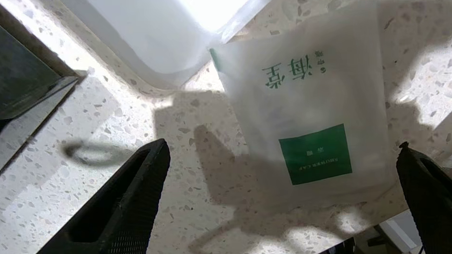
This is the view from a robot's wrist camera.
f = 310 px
**Question:** What does the white packet at x=309, y=108 measure across? Reply in plain English.
**Answer:** Around 6.4 centimeters across.

**Question:** Determine the physical width of the green label at x=316, y=152. Reply in plain English.
**Answer:** I'd put it at 2.9 centimeters.

**Question:** From where this photo was taken, how far away is the white packet at x=309, y=108? Reply in plain English.
**Answer:** 13.2 centimeters, roughly.

**Question:** In this picture, how far from the camera is the green label at x=316, y=152? Reply in plain English.
**Answer:** Maybe 14.3 centimeters.

**Question:** How far is the green label at x=316, y=152 away from the white packet at x=309, y=108? Reply in plain English.
**Answer:** Around 2.2 centimeters.

